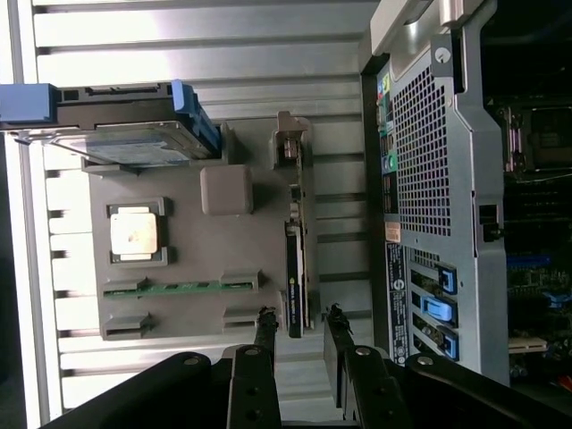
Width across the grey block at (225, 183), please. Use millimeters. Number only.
30

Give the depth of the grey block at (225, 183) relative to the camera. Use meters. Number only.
0.205

